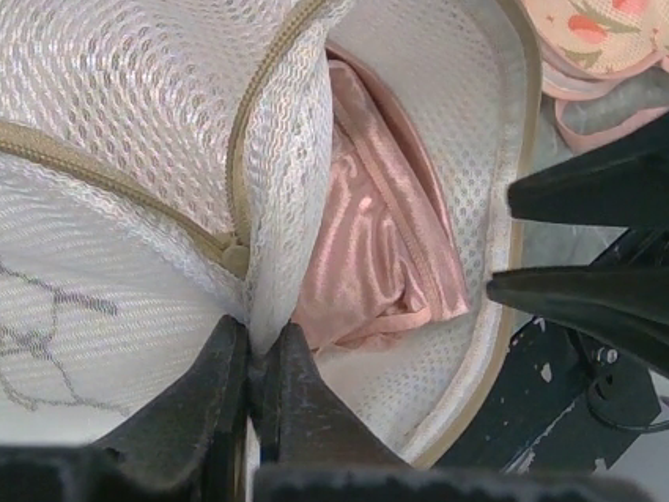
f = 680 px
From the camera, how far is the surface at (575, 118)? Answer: Roughly 43.4 centimetres.
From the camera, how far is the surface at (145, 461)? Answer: Roughly 7.3 centimetres.
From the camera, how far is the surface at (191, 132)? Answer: Roughly 14.2 centimetres.
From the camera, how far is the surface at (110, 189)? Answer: Roughly 13.4 centimetres.
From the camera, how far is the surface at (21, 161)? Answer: Roughly 13.2 centimetres.
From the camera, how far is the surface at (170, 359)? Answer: Roughly 16.0 centimetres.
